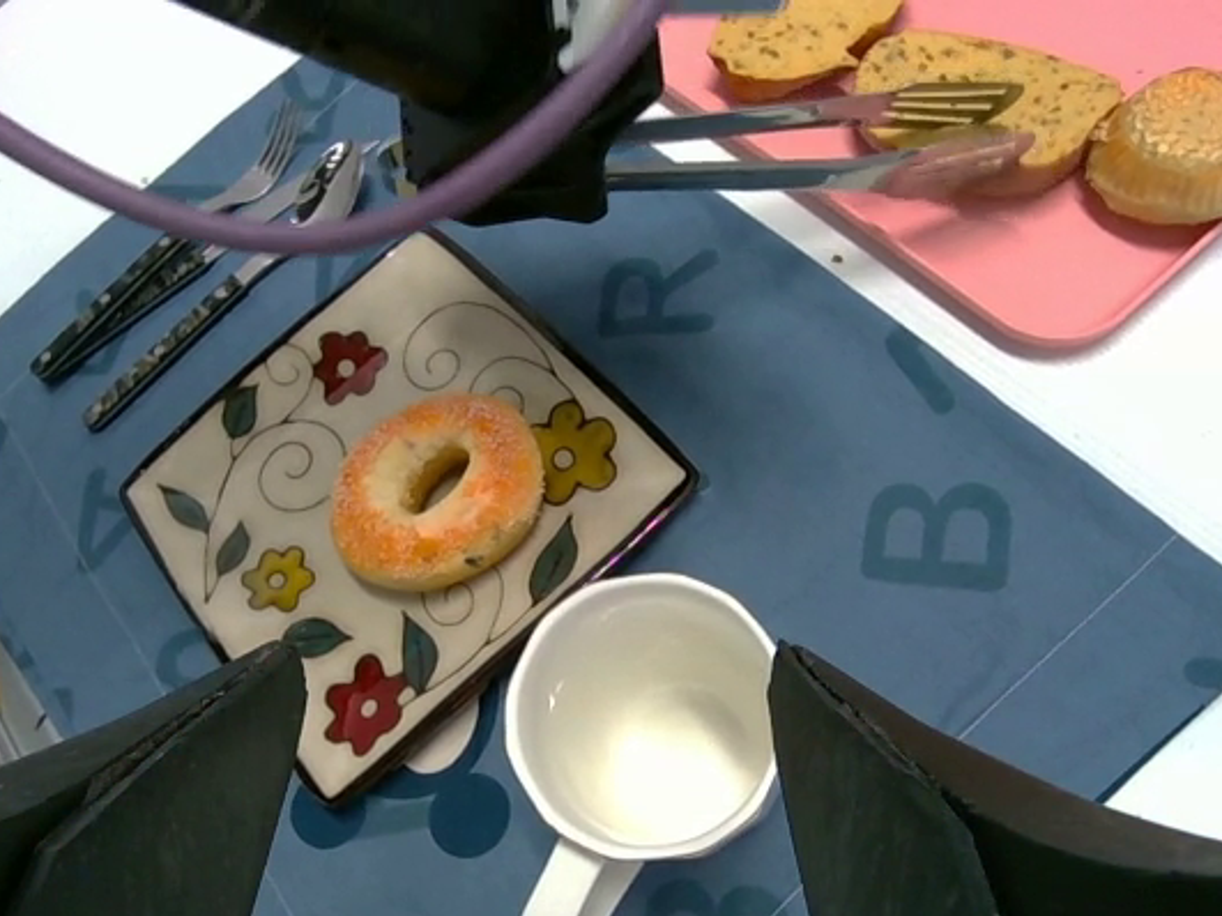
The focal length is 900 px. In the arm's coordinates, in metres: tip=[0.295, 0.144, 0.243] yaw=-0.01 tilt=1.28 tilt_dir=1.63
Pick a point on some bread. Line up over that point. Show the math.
Bread: pixel (1188, 148)
Spot straight below the gripper: (653, 793)
Error right in the image ≈ 0.218 m
Error up in the image ≈ 0.249 m
Image right, in the arm's axes = (cos(yaw), sin(yaw)) = (cos(-0.01), sin(-0.01)) = (1.000, -0.010)
Image up, in the arm's axes = (-sin(yaw), cos(yaw)) = (0.010, 1.000)
Move = error right × image right + error up × image up = 0.218 × (1.000, -0.010) + 0.249 × (0.010, 1.000) = (0.220, 0.247) m
Target = tip + move = (0.295, 0.144) + (0.220, 0.247) = (0.515, 0.391) m
Length of the move = √(0.220² + 0.247²) = 0.331 m
Lined up before the move (within 0.02 m)? 0.331 ≥ 0.02, so no
